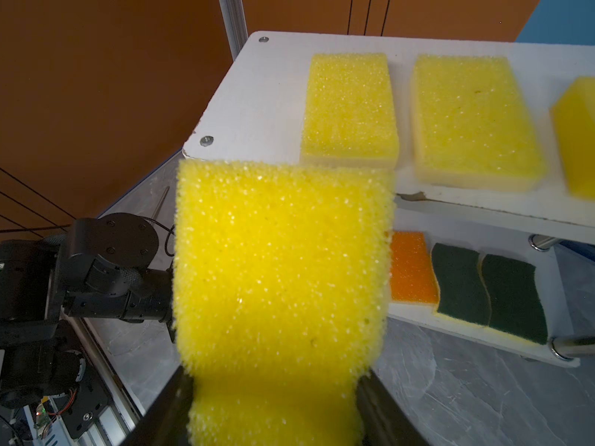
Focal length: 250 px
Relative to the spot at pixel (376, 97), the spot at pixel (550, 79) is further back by 3 cm.
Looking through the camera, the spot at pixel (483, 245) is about 46 cm away.
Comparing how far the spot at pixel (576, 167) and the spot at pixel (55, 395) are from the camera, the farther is the spot at pixel (55, 395).
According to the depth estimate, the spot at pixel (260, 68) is 26 cm from the camera.
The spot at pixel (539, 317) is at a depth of 38 cm.
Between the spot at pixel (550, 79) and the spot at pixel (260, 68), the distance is 26 cm.
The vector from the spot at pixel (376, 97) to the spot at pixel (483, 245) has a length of 39 cm.
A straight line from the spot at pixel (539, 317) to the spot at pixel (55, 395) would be 78 cm long.
